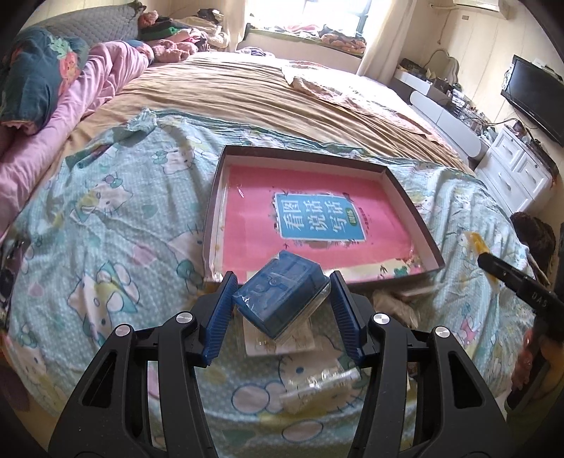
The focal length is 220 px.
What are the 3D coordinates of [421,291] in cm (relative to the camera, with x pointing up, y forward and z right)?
(-8.0, 21.4, 16.9)

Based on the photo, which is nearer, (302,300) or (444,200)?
(302,300)

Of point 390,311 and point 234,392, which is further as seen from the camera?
point 390,311

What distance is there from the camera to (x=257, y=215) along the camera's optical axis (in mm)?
280

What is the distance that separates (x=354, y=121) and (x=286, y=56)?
227.5cm

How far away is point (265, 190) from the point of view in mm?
316

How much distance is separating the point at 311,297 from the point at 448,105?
2540 millimetres

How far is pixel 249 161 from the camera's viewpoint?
339 millimetres

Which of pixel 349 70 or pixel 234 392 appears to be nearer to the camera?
pixel 234 392

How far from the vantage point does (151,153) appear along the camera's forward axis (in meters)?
0.337

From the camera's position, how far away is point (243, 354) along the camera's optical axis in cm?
16.9

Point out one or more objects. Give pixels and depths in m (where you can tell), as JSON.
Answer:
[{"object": "light blue cartoon blanket", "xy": [105, 226], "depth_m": 0.223}, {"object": "tan cover", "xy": [253, 95], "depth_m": 0.593}, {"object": "clear packet", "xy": [321, 382]}, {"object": "TV", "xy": [536, 92]}, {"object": "white earring card", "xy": [279, 347], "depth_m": 0.170}, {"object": "shallow dark box", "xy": [412, 208], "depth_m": 0.313}]

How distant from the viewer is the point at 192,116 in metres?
0.443

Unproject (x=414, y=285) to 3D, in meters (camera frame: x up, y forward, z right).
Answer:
(-0.075, 0.225, 0.165)

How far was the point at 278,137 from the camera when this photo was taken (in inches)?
17.05

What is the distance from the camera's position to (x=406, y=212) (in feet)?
1.074

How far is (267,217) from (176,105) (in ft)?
1.523

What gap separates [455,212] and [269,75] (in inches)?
36.24
